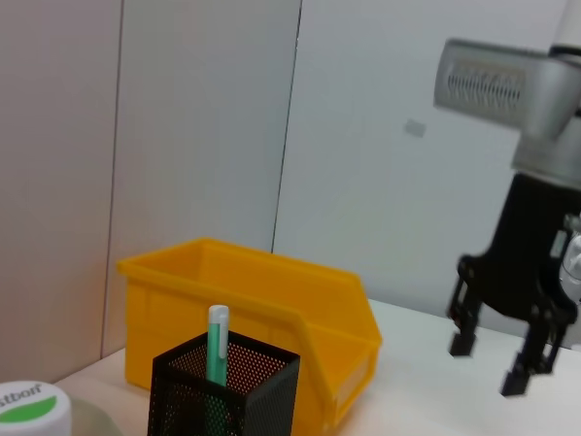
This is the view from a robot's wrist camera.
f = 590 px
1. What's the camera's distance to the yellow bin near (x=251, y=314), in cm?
48.3
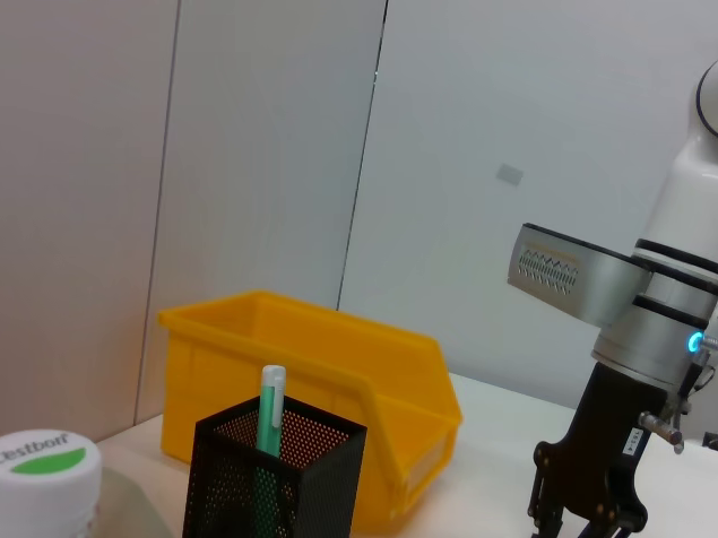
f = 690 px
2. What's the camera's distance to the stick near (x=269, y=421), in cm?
41.5
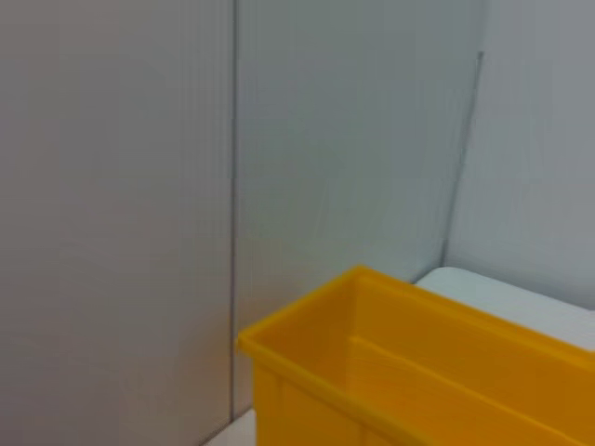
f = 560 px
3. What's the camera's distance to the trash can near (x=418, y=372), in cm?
43.4
